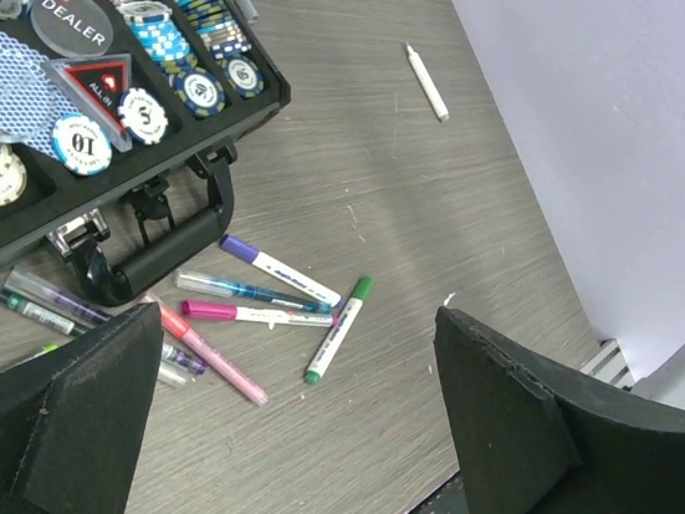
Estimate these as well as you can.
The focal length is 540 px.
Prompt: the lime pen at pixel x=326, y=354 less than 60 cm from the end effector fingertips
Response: yes

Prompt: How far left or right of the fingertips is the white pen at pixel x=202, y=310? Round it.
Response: 7 cm to the left

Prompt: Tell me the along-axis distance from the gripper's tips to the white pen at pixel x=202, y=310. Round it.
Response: 14 cm

